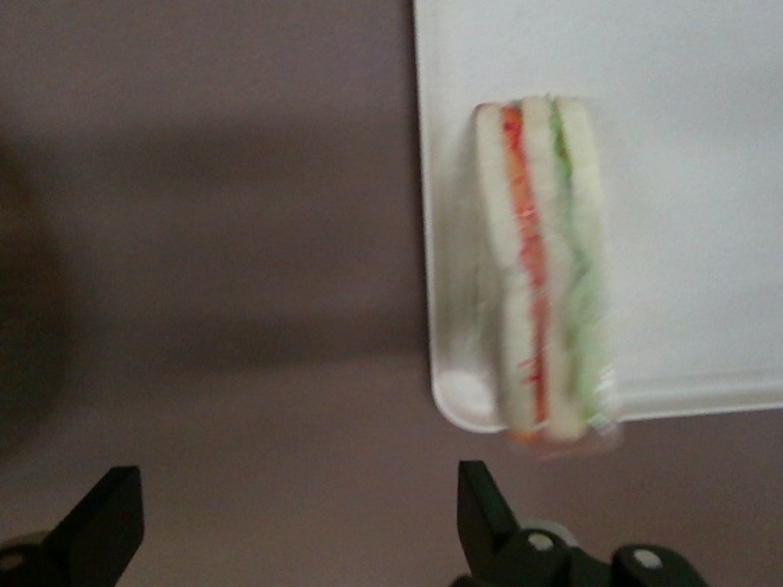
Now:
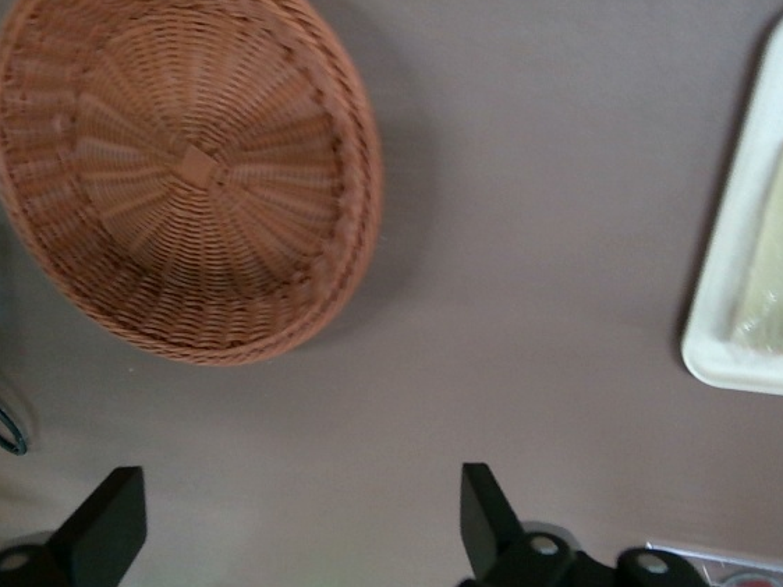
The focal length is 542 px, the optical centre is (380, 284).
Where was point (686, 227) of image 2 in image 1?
[392, 235]
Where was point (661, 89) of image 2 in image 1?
[302, 59]
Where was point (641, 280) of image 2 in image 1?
[359, 311]
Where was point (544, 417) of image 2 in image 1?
[299, 497]
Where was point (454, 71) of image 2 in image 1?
[15, 71]
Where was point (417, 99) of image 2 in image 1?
out of view
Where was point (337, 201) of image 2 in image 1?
out of view
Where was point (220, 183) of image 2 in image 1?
out of view
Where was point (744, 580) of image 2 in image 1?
out of view
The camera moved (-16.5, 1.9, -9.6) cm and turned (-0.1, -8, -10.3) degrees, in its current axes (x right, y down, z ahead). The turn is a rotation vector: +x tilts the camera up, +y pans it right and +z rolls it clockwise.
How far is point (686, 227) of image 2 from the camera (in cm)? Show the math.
Match in image 1: (392, 235)
Lens distortion: small
Without the rotation = (392, 235) rotated by (0.1, 8, 10.3) degrees = (477, 243)
Parallax in x = 477 - 686 = -209 px
Pixels from centre = 477 - 380 = 97 px
Depth = (focal length * move right - pixels from centre * move ahead) / parallax = (542 * (-16.5) - 97 * (-9.6)) / (-209) = (-8943 - (-931.2)) / (-209) = -8011.8 / (-209) = 38.3 cm
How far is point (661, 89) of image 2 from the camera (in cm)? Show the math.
Match in image 1: (302, 59)
Lens distortion: small
Without the rotation = (302, 59) rotated by (0.1, 8, 10.3) degrees = (419, 56)
Parallax in x = 419 - 661 = -242 px
Pixels from centre = 419 - 380 = 39 px
Depth = (focal length * move right - pixels from centre * move ahead) / parallax = (542 * (-16.5) - 39 * (-9.6)) / (-242) = (-8943 - (-374.4)) / (-242) = -8568.6 / (-242) = 35.4 cm
